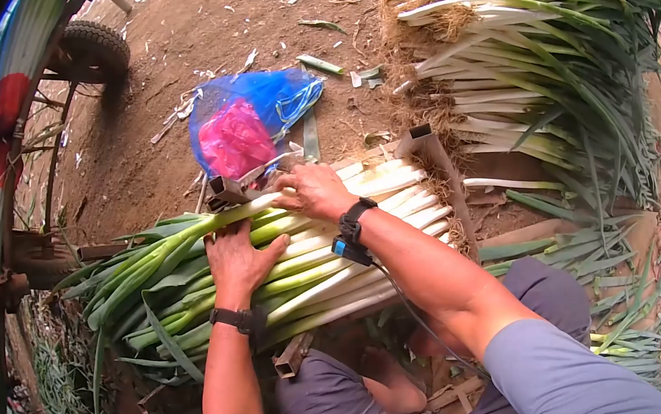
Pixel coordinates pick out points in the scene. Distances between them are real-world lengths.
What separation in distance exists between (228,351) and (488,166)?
73.8 cm

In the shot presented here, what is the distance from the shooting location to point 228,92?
2.507 ft

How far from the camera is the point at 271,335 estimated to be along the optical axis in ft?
1.44

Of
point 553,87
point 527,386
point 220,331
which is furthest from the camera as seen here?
point 553,87

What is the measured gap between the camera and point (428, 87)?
61.7 centimetres

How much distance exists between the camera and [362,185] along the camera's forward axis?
542mm

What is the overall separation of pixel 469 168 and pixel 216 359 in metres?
0.72

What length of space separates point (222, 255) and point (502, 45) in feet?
2.56

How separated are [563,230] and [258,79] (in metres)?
1.05

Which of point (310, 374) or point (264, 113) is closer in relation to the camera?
point (310, 374)

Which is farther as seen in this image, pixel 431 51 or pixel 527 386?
pixel 431 51

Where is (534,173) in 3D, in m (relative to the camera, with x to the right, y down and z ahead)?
(0.587, -0.107, 0.637)

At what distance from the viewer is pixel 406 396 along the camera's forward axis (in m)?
0.50

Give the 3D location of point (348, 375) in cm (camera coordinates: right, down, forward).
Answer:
(2.1, 27.4, 38.8)

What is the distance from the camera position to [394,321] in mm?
695

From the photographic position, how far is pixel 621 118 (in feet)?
1.31

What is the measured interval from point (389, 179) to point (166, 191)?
75.6cm

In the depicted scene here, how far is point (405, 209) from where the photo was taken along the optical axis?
1.584 feet

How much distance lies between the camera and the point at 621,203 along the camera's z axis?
0.55 meters

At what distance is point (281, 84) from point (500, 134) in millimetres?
645

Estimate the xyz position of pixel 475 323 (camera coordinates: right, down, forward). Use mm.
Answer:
(150, 122, 241)

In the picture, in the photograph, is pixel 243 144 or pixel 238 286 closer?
pixel 238 286

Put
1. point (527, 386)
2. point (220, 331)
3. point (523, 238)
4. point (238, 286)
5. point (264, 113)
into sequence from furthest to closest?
point (264, 113), point (523, 238), point (238, 286), point (220, 331), point (527, 386)
